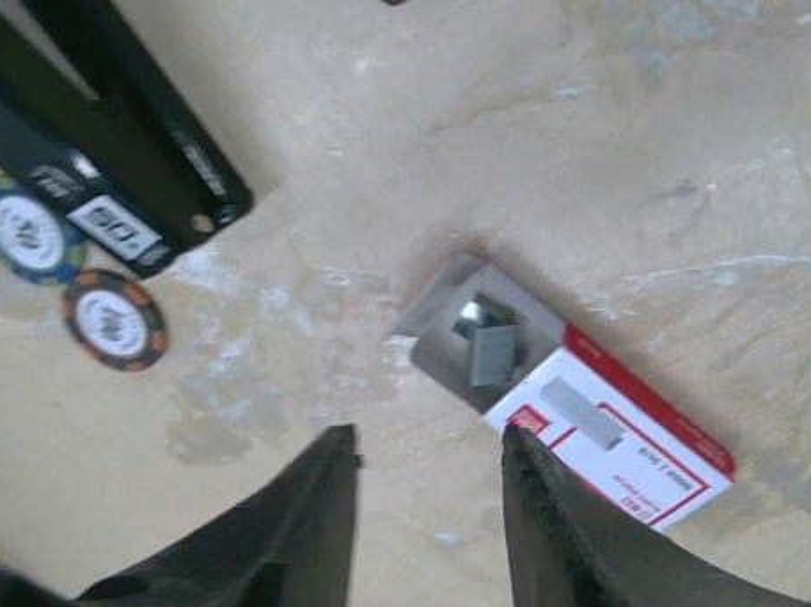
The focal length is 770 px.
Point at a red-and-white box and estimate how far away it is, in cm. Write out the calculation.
Position in the image: (643, 455)
Endpoints: (426, 290), (697, 507)
Size in pixels = sqrt((697 - 426)**2 + (507 - 290)**2) = 347 px
True size ~ 10.5 cm
Distance from the camera = focal length * true size / size in pixels = 770 * 10.5 / 347 = 23.3 cm
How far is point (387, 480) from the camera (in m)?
0.280
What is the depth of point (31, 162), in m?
0.190
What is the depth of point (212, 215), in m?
0.223
